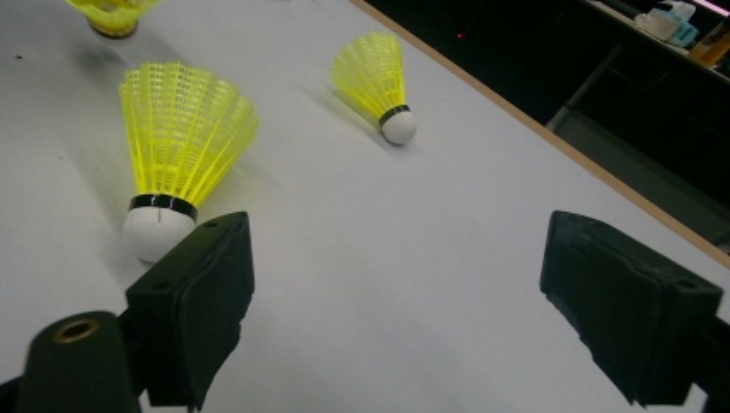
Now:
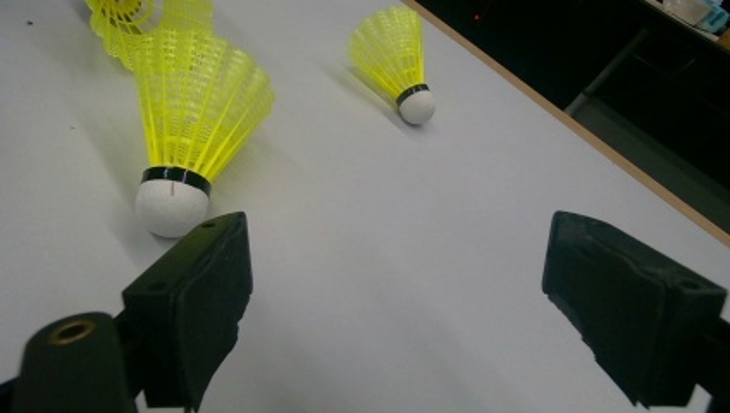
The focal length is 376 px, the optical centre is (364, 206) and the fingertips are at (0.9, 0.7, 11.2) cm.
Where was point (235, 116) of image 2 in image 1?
[220, 143]
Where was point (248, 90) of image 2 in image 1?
[233, 118]
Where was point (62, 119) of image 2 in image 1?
[51, 150]
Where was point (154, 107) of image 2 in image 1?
[141, 137]
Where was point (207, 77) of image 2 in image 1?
[192, 107]
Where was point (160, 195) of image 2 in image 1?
[148, 222]
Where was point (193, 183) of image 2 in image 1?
[180, 209]
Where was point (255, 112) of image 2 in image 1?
[240, 138]
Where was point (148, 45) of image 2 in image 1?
[135, 79]
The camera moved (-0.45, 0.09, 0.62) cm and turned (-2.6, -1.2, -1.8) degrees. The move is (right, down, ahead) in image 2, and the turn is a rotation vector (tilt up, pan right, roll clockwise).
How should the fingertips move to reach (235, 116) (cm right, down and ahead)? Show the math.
In image 1: (220, 143)
Lens distortion: small
Corrected for the turn = (220, 143) rotated by (2.6, 1.2, 1.8) degrees = (230, 121)
Shift in x = 230 − 235 = -5 px, too small to triangulate
Estimated depth ≈ 16.6 cm
Right of the camera = (x − centre x) × depth / focal length = (235 − 364) × 16.6 / 376 = -5.7 cm
Down from the camera = (y − centre y) × depth / focal length = (116 − 206) × 16.6 / 376 = -4.0 cm
Offset = (right, down, depth) − fingertips = (-5.7, -4.0, 16.6) − (0.9, 0.7, 11.2) = (-6.6, -4.7, 5.4) cm
Between the fingers? no
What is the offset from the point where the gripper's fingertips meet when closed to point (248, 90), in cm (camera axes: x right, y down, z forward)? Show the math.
In image 1: (233, 118)
Lens distortion: small
Corrected for the turn = (233, 118) rotated by (2.6, 1.2, 1.8) degrees = (243, 96)
Shift in y = 96 − 90 = 6 px, too small to triangulate
Estimated depth ≈ 16.8 cm
Right of the camera = (x − centre x) × depth / focal length = (248 − 364) × 16.8 / 376 = -5.2 cm
Down from the camera = (y − centre y) × depth / focal length = (90 − 206) × 16.8 / 376 = -5.2 cm
Offset = (right, down, depth) − fingertips = (-5.2, -5.2, 16.8) − (0.9, 0.7, 11.2) = (-6.1, -5.9, 5.6) cm
Between the fingers? no
